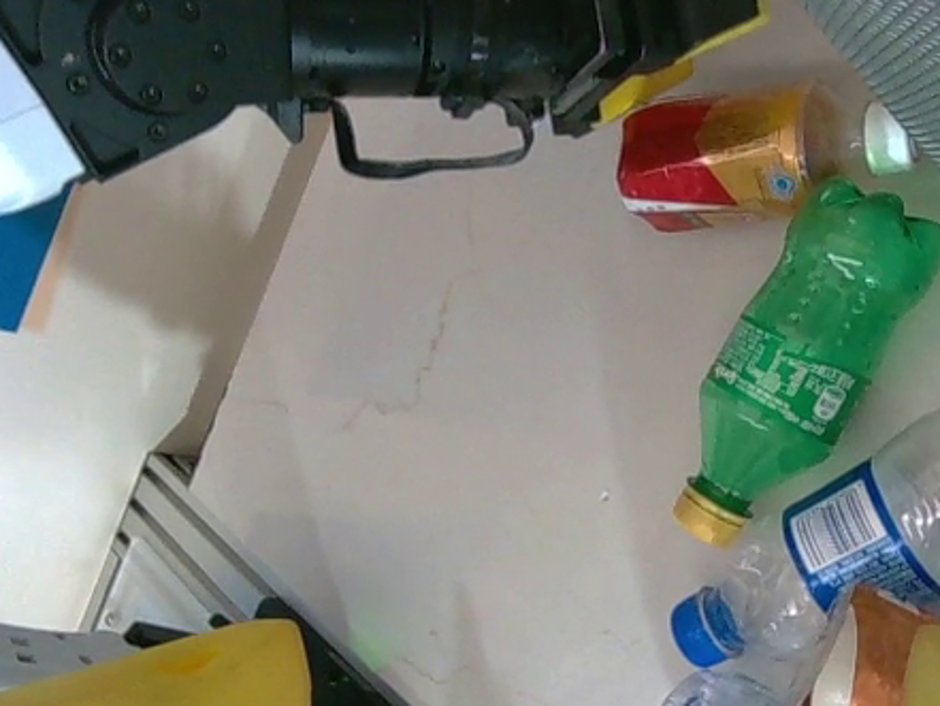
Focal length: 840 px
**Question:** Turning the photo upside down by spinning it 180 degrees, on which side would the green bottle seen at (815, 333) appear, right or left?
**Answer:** Left

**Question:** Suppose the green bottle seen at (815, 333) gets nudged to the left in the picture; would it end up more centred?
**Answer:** Yes

